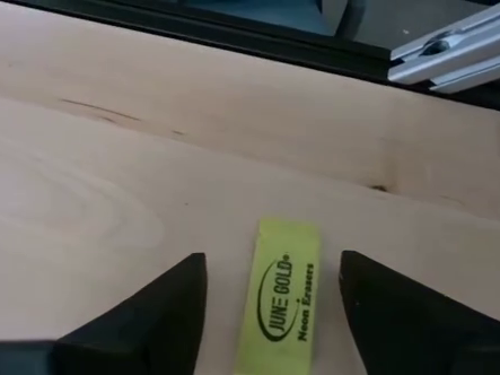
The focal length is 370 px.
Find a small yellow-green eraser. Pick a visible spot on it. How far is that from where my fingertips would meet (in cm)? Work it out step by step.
Where the fingertips would meet: pixel (279, 270), depth ~ 11.0 cm
Small yellow-green eraser: pixel (279, 317), depth ~ 11.7 cm
Forward = object depth - fingertip depth = 11.7 - 11.0 = 0.7 cm
Right of the fingertips ~ 0.1 cm
Down from the fingertips ~ 1.6 cm
Distance = sqrt(forward**2 + right**2 + down**2) = sqrt(0.7**2 + 0.1**2 + 1.6**2) = 1.7 cm
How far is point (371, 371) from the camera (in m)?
0.09
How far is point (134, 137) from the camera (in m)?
0.15
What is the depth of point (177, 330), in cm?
7.4
